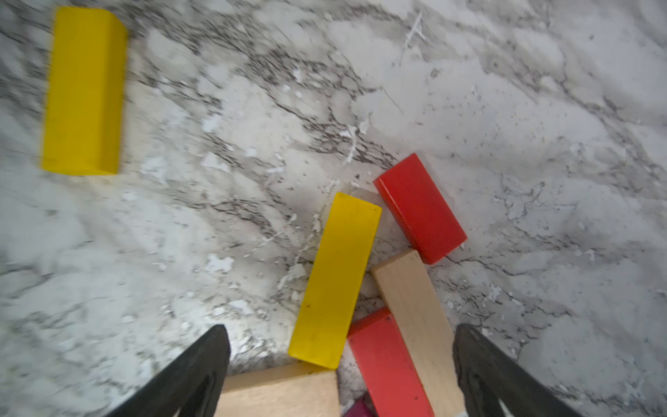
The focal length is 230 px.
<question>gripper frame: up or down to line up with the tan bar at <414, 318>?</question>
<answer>down</answer>
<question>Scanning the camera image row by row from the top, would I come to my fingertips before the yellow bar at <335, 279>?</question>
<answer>no</answer>
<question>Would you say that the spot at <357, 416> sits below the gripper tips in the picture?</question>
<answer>yes</answer>
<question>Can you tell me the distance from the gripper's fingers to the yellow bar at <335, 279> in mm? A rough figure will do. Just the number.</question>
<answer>43</answer>
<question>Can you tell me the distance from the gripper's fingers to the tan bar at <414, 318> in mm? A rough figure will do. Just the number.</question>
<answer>64</answer>
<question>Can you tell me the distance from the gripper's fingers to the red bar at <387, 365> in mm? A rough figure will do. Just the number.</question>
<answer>60</answer>
